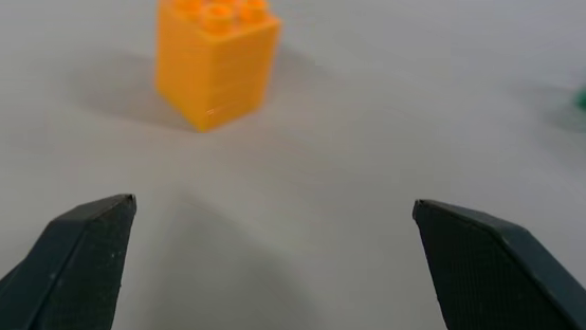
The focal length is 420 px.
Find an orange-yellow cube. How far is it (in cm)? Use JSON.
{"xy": [216, 53], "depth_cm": 14.1}
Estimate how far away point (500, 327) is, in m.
0.069
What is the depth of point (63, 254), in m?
0.065
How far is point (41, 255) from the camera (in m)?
0.065
